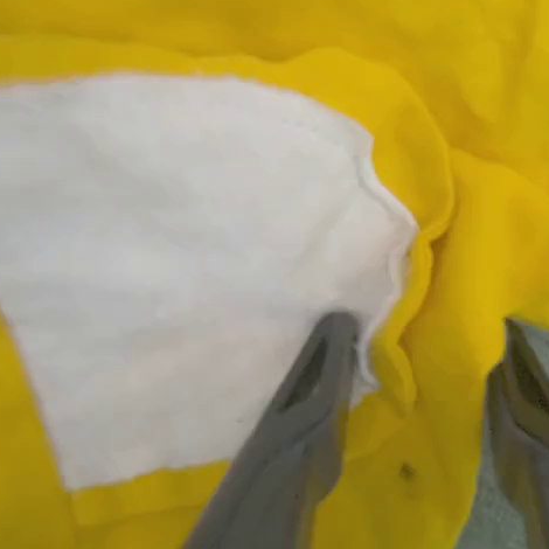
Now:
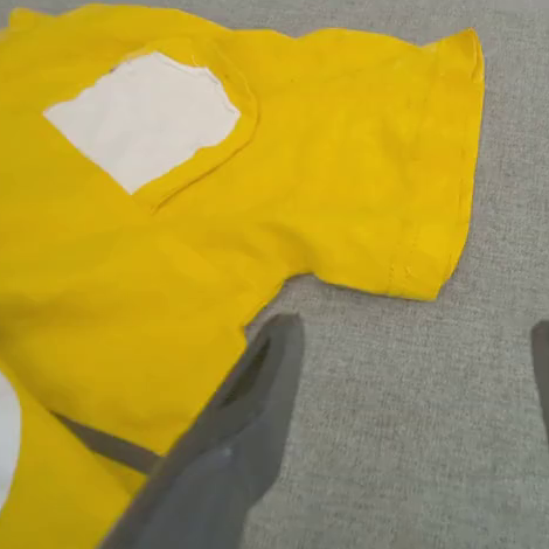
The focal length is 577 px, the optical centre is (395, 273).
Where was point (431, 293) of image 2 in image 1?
moved
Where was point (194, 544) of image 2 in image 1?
on the gripper
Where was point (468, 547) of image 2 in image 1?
out of view
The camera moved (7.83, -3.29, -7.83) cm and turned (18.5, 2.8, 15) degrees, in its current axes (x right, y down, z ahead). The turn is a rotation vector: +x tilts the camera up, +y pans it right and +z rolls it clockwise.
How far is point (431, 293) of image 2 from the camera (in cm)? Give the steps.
Match in image 1: it moved, so can't triangulate
Depth by eye ≈ 19.6 cm
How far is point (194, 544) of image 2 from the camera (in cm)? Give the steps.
Match in image 1: it moves with the camera, so can't triangulate
Depth by eye ≈ 6.9 cm
